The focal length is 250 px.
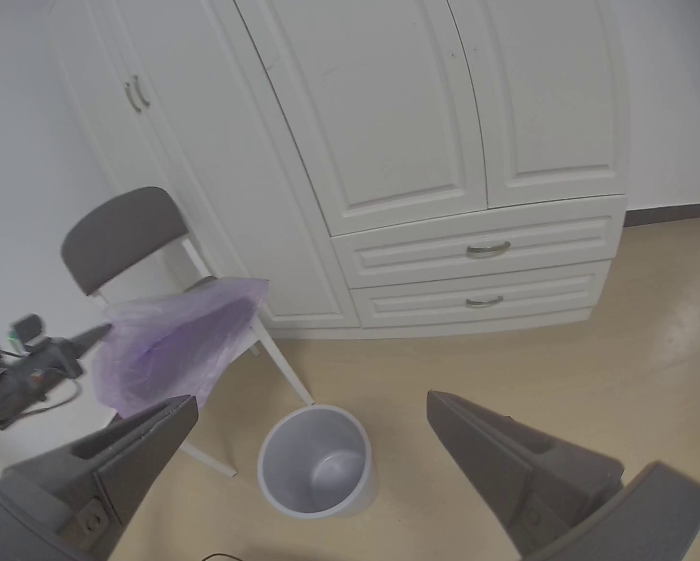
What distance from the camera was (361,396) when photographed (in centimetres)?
75.0

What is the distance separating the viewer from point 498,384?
65.5 centimetres

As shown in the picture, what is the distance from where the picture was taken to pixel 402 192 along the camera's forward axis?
1.845ft

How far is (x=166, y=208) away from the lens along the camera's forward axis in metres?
0.61

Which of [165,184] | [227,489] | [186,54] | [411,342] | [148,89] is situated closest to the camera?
[186,54]

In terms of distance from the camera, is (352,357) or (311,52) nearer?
(311,52)

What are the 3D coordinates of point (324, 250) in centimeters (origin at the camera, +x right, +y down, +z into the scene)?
(-7.1, -8.4, 70.0)

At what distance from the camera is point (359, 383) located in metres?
0.79

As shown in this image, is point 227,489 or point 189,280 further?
point 189,280

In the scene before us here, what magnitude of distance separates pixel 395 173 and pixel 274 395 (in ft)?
2.61

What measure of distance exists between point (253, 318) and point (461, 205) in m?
0.54

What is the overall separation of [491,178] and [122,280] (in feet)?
4.67

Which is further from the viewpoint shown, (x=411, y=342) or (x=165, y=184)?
(x=411, y=342)

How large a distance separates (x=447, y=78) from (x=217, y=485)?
1190 mm

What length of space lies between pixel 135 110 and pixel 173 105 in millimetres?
172

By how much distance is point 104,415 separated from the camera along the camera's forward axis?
0.67 m

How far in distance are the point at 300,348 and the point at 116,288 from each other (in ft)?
2.95

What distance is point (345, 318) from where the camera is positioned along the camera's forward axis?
0.87m

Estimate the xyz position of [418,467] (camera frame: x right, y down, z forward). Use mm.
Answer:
(186, 462, 540)

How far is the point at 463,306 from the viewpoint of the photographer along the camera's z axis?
740 mm

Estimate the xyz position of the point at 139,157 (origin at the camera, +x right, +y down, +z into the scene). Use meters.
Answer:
(-0.671, -0.408, 0.576)

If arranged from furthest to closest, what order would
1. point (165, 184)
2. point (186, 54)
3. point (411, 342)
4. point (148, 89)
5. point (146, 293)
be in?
point (146, 293) → point (411, 342) → point (165, 184) → point (148, 89) → point (186, 54)

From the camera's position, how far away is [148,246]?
0.59 meters
